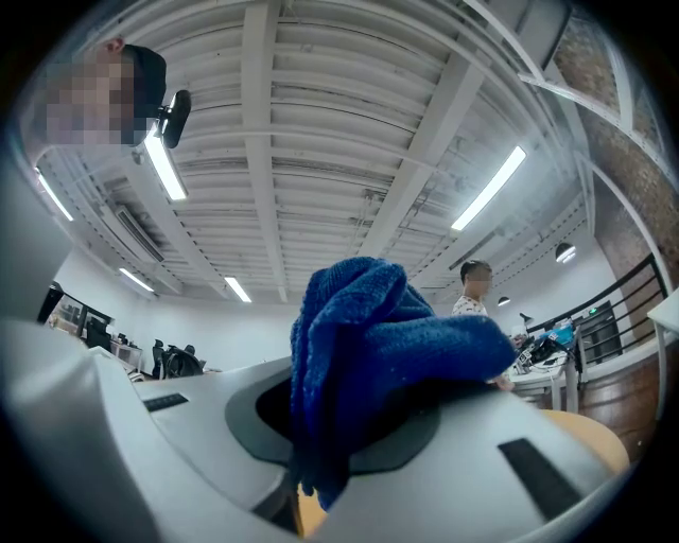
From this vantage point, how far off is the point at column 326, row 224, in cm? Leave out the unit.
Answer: 230.2
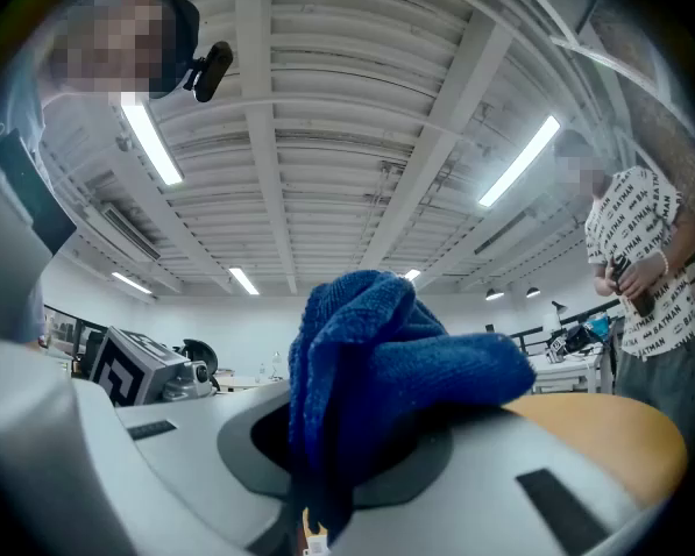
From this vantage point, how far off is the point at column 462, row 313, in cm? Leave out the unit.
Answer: 427.5
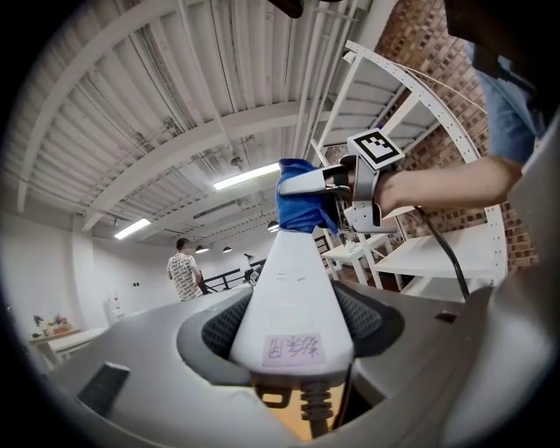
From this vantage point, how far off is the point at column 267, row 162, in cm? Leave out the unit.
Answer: 276.8
